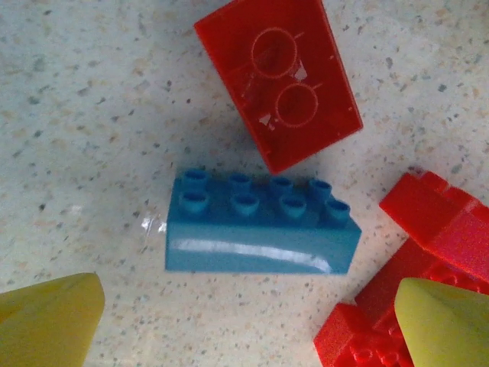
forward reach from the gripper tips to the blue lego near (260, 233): 0.8 centimeters
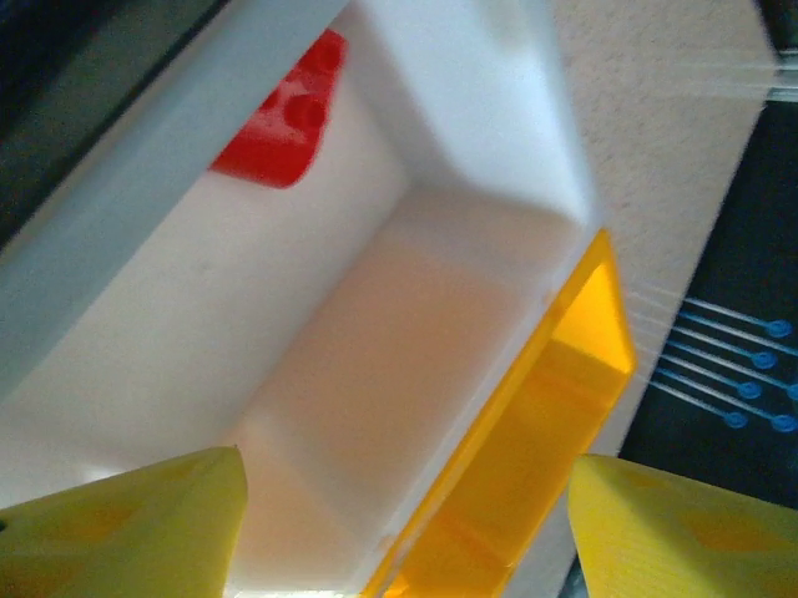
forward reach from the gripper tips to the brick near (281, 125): 6.9 centimeters
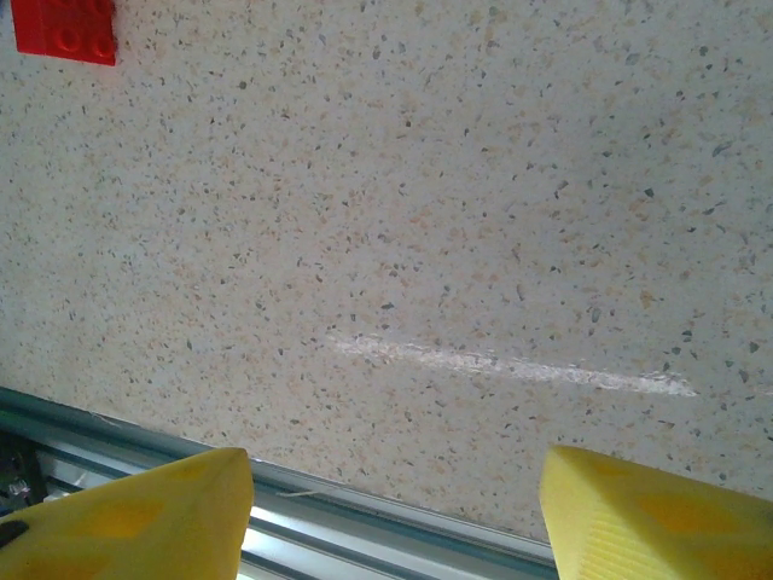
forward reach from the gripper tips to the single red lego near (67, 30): 15.9 centimeters
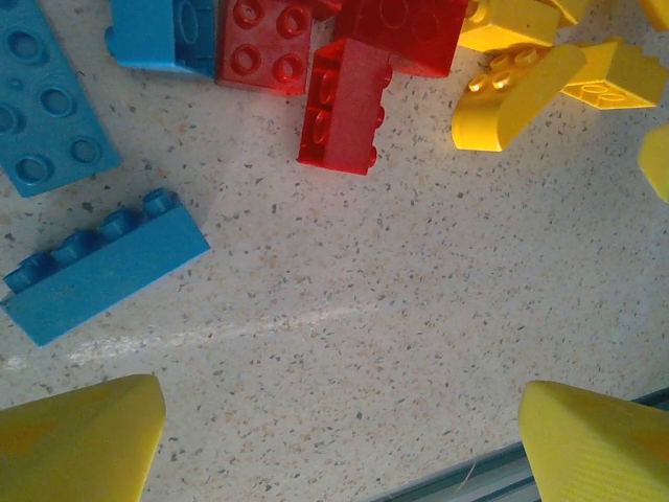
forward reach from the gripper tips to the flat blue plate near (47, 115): 6.3 centimeters
